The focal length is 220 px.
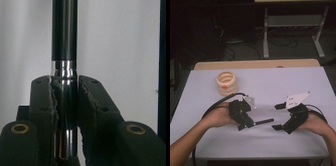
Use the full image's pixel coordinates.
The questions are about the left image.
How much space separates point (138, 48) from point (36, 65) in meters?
0.097

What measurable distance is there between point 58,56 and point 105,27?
121mm

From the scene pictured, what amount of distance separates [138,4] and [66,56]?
0.504 feet

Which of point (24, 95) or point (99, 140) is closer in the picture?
point (99, 140)

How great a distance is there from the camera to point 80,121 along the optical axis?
9.1 centimetres

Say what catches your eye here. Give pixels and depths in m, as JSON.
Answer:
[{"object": "rod", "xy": [64, 20], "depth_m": 0.089}]

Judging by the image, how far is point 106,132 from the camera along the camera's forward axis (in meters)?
0.074

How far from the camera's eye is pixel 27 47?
174 millimetres

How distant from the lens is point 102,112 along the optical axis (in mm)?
74

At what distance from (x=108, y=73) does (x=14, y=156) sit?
0.496ft

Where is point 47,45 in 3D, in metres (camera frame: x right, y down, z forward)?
(-0.030, -0.031, 0.181)

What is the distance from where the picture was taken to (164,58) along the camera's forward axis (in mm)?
317

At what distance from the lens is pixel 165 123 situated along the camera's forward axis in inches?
12.00

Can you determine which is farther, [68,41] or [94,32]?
[94,32]

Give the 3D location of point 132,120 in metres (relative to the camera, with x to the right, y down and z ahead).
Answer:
(0.042, 0.032, 0.201)

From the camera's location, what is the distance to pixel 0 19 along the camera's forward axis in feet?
0.555

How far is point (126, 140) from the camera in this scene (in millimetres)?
66

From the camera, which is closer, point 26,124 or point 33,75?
point 26,124
